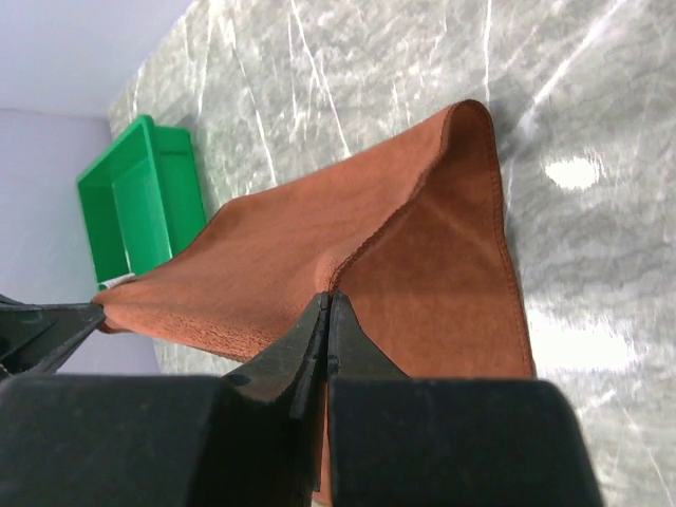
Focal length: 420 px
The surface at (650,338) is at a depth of 9.0 in.
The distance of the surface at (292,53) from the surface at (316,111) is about 2.5 in.
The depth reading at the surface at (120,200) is 30.5 in.
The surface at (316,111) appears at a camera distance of 15.1 in.
